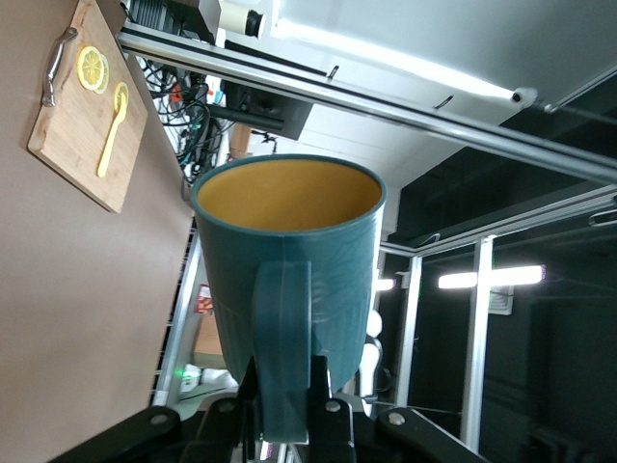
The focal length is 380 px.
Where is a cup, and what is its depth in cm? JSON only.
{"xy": [290, 222], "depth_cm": 18.9}
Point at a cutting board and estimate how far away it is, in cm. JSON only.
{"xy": [71, 129], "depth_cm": 53.1}
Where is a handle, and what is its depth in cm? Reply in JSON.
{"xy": [69, 34], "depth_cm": 49.6}
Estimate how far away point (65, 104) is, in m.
0.50
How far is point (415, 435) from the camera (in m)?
0.10
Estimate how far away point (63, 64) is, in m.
0.49
